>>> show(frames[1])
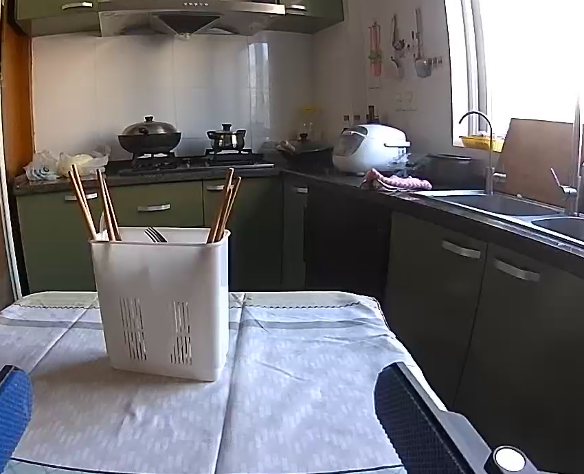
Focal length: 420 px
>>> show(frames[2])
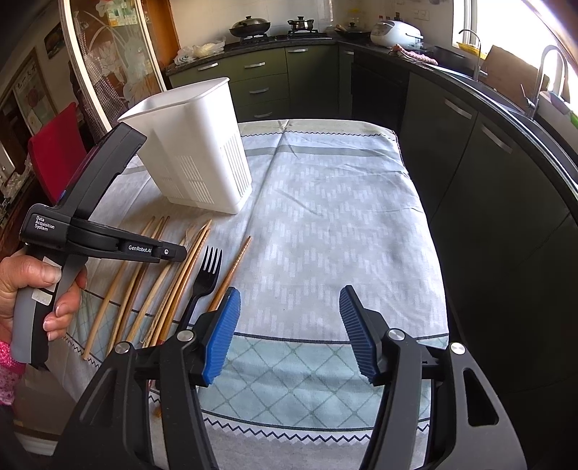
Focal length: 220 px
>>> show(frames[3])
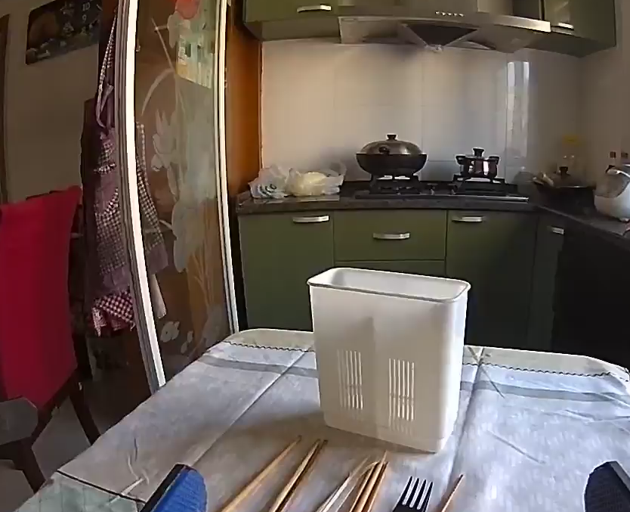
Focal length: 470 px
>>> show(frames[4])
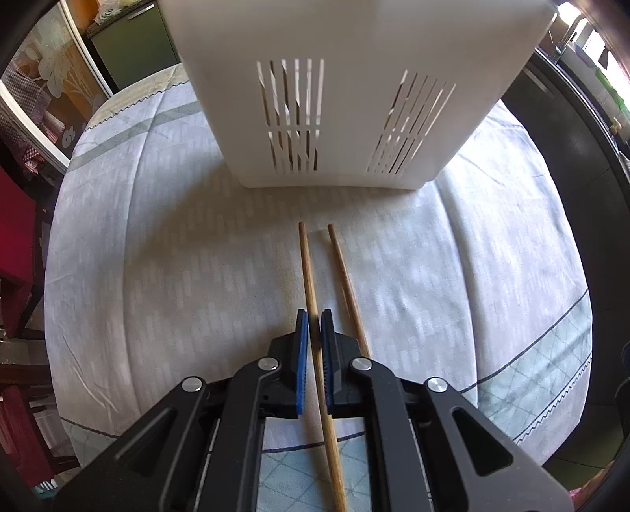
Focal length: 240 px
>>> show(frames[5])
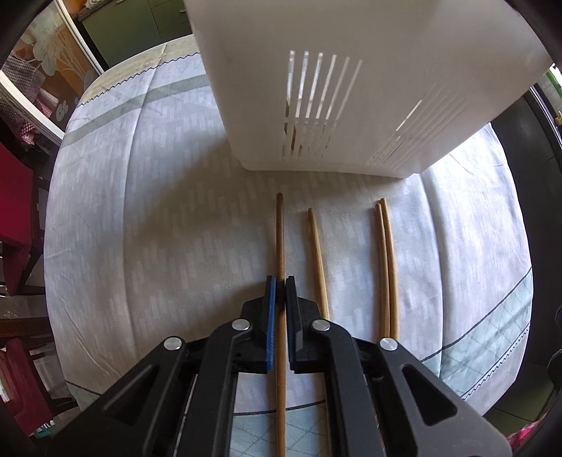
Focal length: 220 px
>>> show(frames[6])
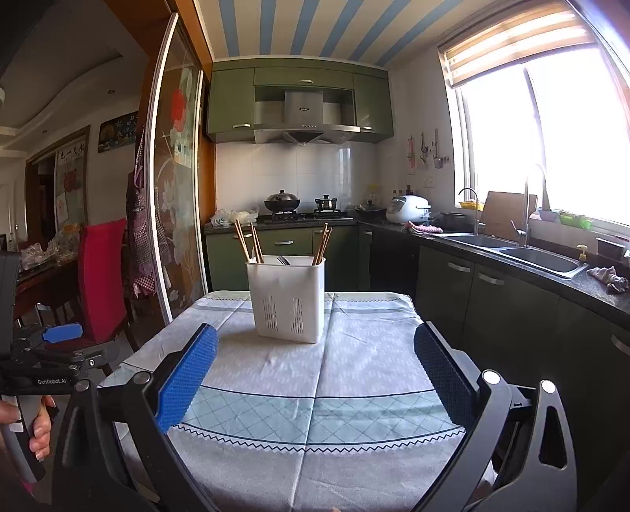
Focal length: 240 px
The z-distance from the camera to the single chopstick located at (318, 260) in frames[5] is 0.4 feet.
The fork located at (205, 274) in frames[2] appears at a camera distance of 0.8 feet.
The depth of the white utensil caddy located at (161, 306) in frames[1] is 1.4 feet.
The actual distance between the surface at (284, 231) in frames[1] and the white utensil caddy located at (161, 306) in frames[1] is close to 5.6 feet.
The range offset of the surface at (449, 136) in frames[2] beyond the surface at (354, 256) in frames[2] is 1.1 feet.
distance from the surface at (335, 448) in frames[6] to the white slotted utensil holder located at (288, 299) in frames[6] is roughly 0.9 feet
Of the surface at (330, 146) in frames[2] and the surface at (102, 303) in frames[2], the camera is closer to the surface at (102, 303) in frames[2].
